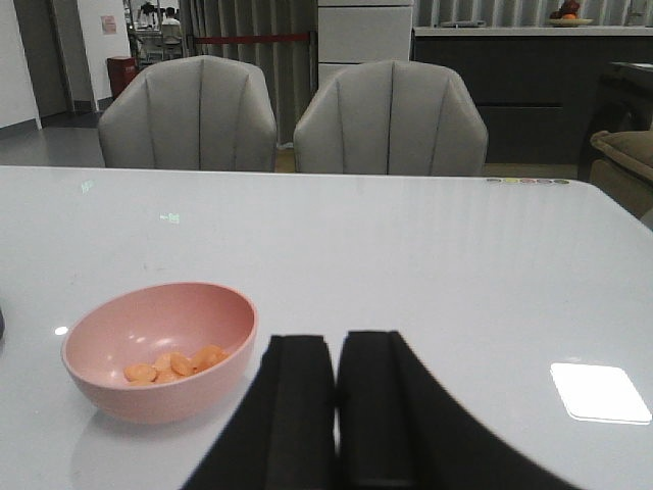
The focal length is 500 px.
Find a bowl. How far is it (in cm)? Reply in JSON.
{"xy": [150, 322], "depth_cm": 41.0}
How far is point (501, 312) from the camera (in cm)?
49.6
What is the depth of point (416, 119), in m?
1.296
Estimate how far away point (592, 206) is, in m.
0.771
